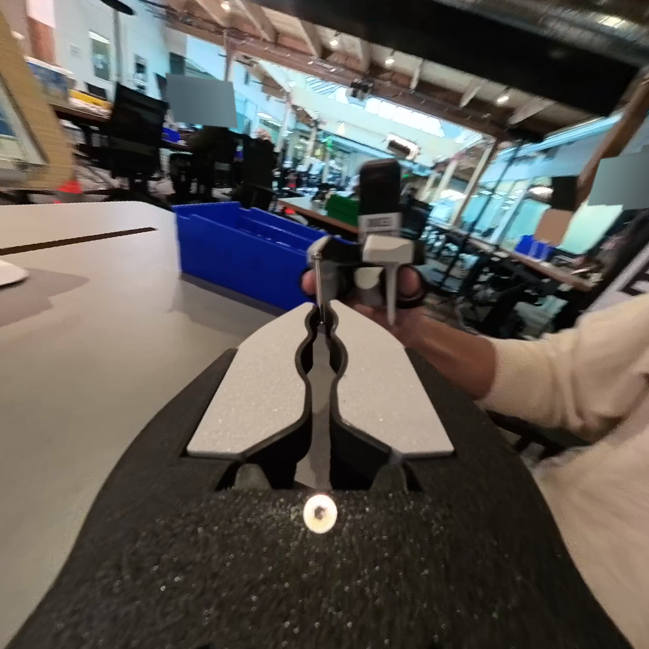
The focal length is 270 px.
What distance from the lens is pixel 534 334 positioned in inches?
131.89

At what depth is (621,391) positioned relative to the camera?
12.11 inches

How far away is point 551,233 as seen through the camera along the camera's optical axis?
6.753 feet

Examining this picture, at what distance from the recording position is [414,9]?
9.974 ft

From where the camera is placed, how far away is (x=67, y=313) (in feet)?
0.98

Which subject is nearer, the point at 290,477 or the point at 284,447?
the point at 284,447

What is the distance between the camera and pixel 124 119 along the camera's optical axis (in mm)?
2175

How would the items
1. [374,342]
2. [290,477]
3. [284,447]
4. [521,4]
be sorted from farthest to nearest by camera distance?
[521,4], [290,477], [374,342], [284,447]

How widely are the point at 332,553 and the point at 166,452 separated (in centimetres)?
4.3

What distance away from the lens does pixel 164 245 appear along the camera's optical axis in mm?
532

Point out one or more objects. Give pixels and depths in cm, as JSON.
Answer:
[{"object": "cream sleeve", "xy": [561, 368], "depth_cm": 35.4}, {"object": "blue plastic bin", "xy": [245, 253], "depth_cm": 41.2}, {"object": "long thin screw", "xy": [318, 281], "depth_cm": 16.0}, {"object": "grey table", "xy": [88, 333], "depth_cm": 28.1}]

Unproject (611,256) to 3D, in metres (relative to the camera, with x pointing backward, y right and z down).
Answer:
(-2.391, 2.521, -0.595)

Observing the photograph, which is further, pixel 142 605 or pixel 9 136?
pixel 9 136

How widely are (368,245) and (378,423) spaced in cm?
11.0

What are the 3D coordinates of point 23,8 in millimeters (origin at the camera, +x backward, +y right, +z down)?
(-3569, -3945, -4144)

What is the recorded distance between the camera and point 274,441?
65mm

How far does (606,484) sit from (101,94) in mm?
6291

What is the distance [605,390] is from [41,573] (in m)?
0.51
